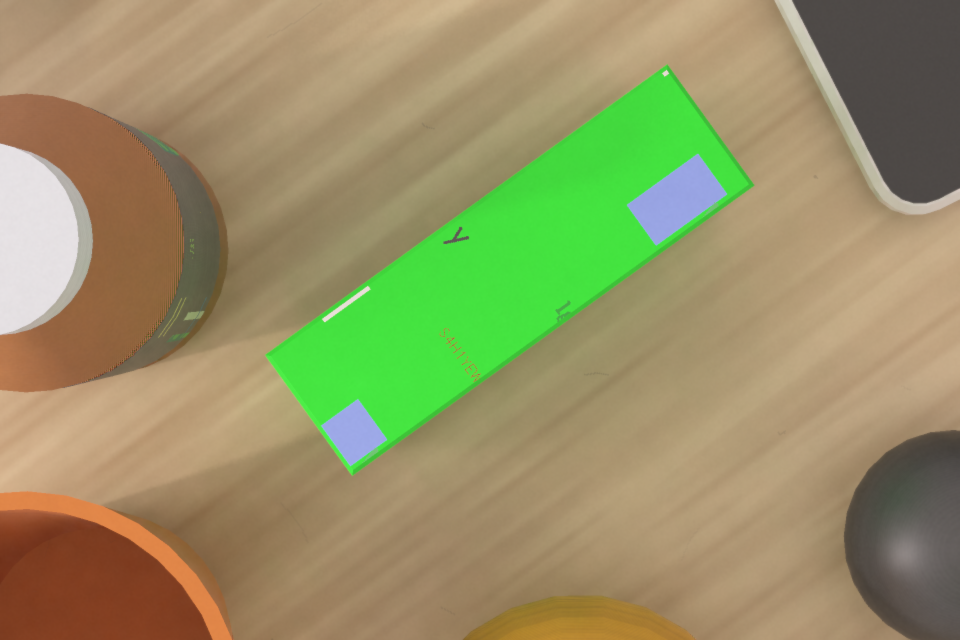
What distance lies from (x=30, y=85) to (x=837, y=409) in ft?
0.58

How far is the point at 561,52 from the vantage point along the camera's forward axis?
47.2 centimetres

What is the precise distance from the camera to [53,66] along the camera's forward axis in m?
0.47

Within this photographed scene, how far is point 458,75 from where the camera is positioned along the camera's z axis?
47.2cm

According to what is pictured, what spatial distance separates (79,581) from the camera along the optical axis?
470 millimetres

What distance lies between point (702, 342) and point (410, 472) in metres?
0.07

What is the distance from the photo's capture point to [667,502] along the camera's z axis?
0.47m

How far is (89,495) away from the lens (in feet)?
1.55

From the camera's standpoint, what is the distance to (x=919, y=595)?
0.43 m

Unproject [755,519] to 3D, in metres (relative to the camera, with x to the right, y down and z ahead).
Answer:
(0.056, 0.041, 0.473)

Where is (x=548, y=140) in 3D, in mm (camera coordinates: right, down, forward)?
(14, -36, 472)

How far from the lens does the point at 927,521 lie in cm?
43.3

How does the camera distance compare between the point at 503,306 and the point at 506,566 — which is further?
the point at 506,566

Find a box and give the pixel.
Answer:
[509, 270]

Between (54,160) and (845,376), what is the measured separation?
0.18 meters

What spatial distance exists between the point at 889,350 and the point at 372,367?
0.406 ft

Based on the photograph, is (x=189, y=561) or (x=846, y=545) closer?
(x=189, y=561)
